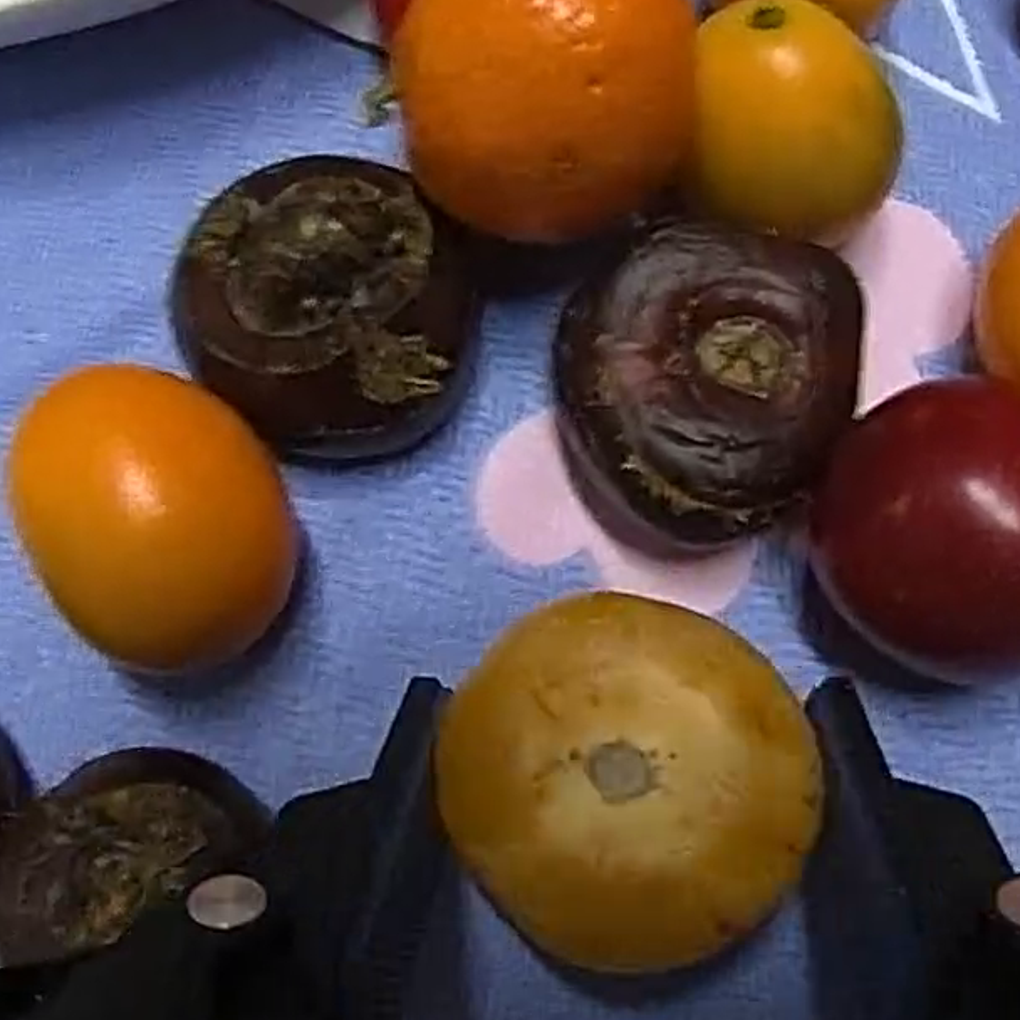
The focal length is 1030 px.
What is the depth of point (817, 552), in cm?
12.2
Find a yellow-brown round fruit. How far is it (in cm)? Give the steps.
Location: (626, 762)
Edges: (500, 909), (758, 651)
Size in the image = √((758 - 500)² + (909 - 651)²) = 365 px
True size ≈ 3.8 cm
Depth = focal length · true size / size in the image = 1030 · 3.8 / 365 = 10.7 cm
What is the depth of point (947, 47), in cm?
17.4
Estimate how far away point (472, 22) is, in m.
0.11
